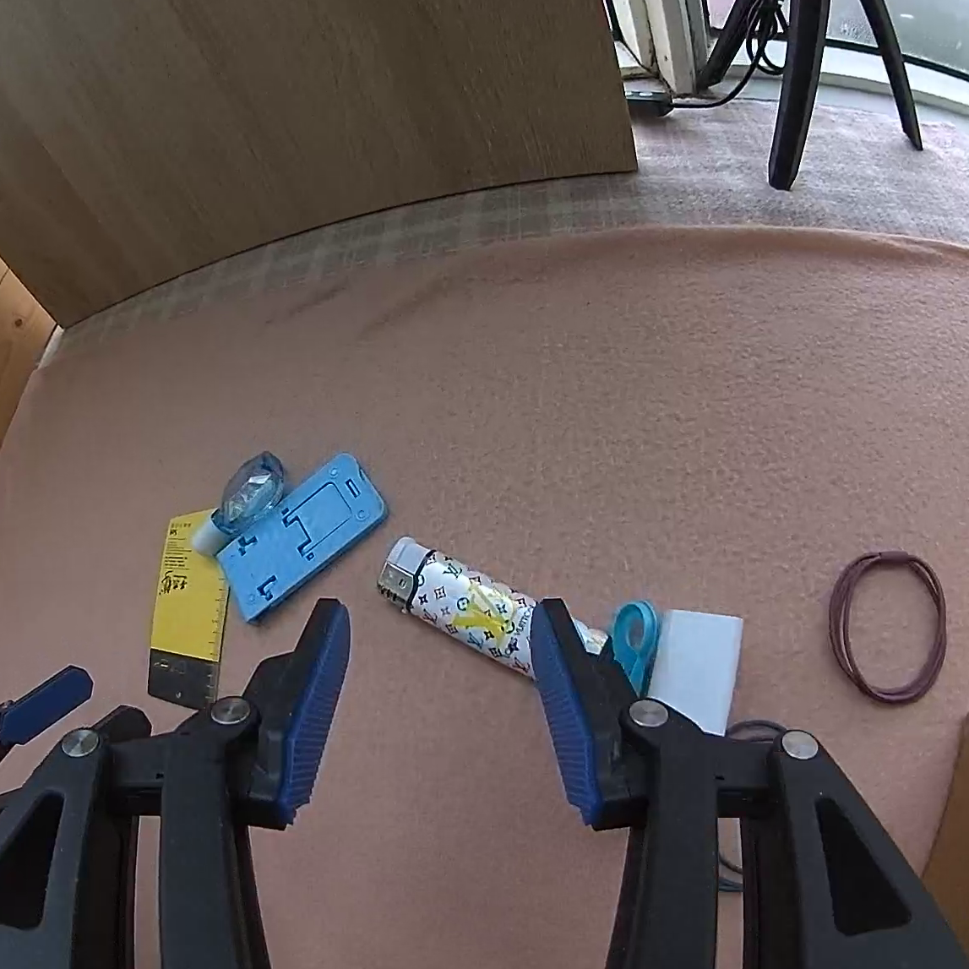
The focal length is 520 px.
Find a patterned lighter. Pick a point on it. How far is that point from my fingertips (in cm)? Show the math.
Where the fingertips would meet: at (441, 621), depth: about 12.9 cm
Patterned lighter: at (470, 606), depth: about 16.8 cm
Ahead = object depth - fingertip depth = 16.8 - 12.9 = 3.9 cm
Right of the fingertips: about 1.0 cm
Down from the fingertips: about 0.6 cm
Distance = sqrt(ahead^2 + right^2 + down^2) = sqrt(3.9^2 + 1.0^2 + 0.6^2) = 4.1 cm
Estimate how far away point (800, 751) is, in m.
0.060
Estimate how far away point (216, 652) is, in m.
0.210
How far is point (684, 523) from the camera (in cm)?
16.1
